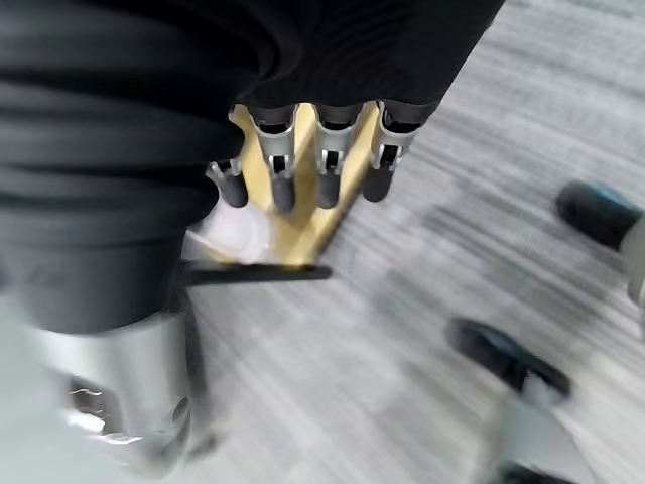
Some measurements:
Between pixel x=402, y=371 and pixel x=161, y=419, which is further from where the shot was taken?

Pixel x=402, y=371

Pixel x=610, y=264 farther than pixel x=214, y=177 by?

Around 31 centimeters

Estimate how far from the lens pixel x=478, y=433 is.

Around 58 centimeters

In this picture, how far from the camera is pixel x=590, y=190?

Around 47 centimeters

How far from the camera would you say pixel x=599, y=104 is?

Around 46 centimeters

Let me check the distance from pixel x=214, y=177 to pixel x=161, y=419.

Around 11 centimeters

